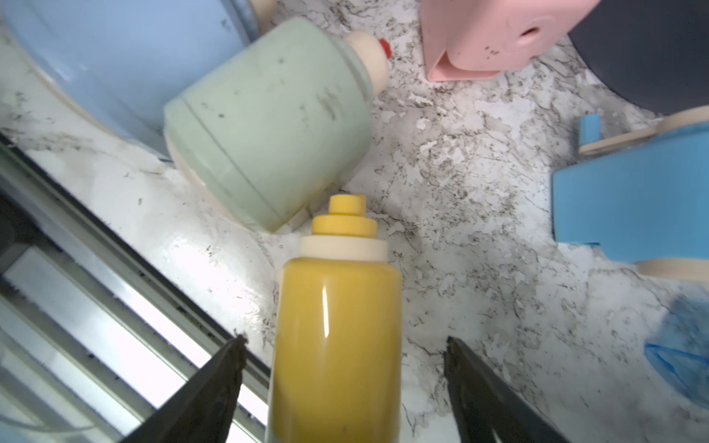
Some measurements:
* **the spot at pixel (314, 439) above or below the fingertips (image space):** Below.
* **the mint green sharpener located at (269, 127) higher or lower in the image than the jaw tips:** Higher.
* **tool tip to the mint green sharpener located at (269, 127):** 3 in.
